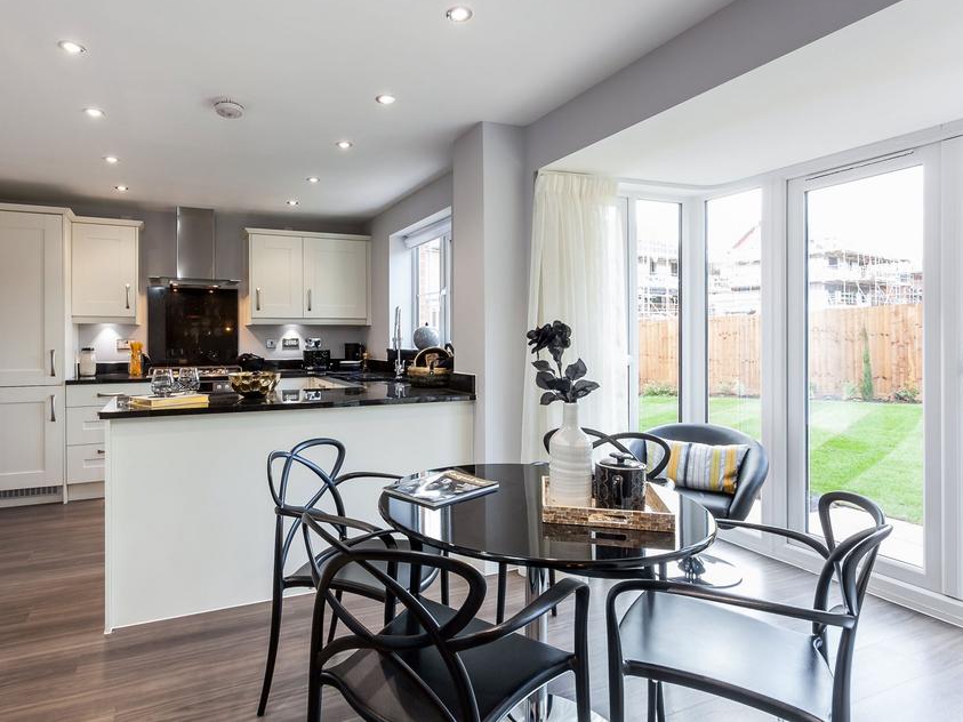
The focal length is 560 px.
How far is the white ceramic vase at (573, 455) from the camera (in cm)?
162.3
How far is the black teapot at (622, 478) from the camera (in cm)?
156.9
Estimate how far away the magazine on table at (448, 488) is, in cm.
182.9
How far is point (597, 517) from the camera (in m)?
1.494
